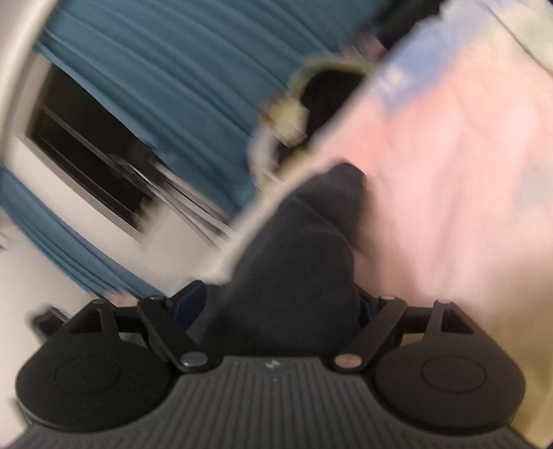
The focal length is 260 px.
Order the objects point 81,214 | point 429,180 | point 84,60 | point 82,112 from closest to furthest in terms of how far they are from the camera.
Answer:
point 429,180
point 84,60
point 82,112
point 81,214

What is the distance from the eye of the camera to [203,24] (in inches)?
41.90

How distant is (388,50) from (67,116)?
1.975 metres

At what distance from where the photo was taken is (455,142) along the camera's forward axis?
18.6cm

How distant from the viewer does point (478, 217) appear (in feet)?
0.453

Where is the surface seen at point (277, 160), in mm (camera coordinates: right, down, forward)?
(3, -261, 1044)

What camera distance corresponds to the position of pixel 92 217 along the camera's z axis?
156.9 centimetres

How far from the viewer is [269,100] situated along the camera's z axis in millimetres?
1287

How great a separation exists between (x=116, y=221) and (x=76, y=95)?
3.236 ft

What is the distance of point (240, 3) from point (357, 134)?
51.58 inches

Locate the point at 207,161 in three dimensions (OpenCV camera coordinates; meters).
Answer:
(-0.387, -0.355, 1.397)

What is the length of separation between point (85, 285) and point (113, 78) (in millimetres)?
1573

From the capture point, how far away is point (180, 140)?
4.341 ft

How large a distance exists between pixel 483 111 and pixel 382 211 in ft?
0.478

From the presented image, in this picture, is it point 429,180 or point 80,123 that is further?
point 80,123

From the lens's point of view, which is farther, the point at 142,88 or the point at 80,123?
the point at 80,123

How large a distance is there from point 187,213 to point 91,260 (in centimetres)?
105.6

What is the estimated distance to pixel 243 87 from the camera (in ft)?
4.143

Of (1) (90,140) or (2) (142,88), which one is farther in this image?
(1) (90,140)

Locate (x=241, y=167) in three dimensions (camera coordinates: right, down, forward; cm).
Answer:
(-19.9, -32.1, 144.6)

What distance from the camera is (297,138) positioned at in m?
0.944

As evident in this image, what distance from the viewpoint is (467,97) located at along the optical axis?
0.190m

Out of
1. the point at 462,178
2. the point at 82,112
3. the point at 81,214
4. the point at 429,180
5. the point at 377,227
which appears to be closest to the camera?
the point at 462,178
